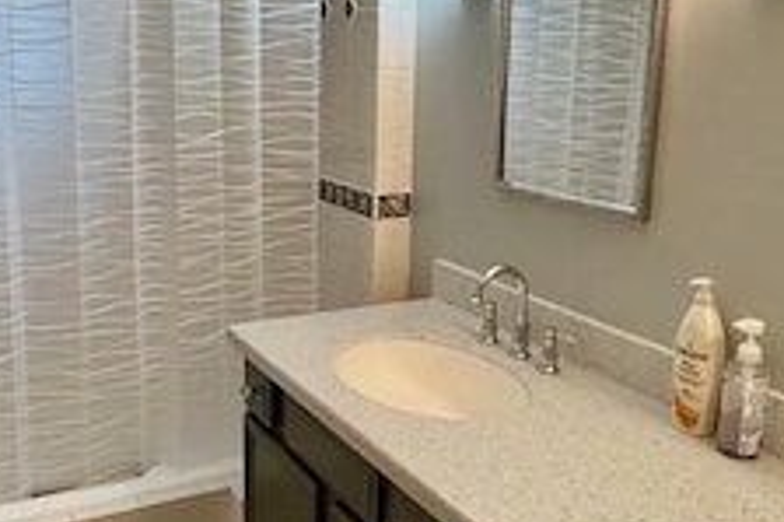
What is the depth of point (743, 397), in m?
1.332
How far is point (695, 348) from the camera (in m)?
1.404
